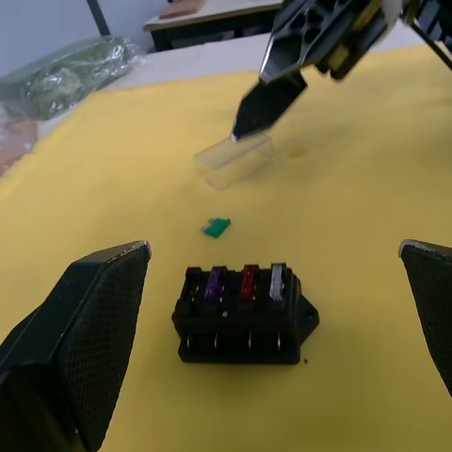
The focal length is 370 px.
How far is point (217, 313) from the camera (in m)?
0.180
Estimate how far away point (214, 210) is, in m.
0.297
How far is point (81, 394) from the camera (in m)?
0.062
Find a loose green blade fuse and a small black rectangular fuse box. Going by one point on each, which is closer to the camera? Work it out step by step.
Loose green blade fuse: at (217, 226), depth ≈ 27.7 cm
Small black rectangular fuse box: at (243, 316), depth ≈ 17.5 cm
Depths: 17.5 < 27.7
Closer to the camera: small black rectangular fuse box
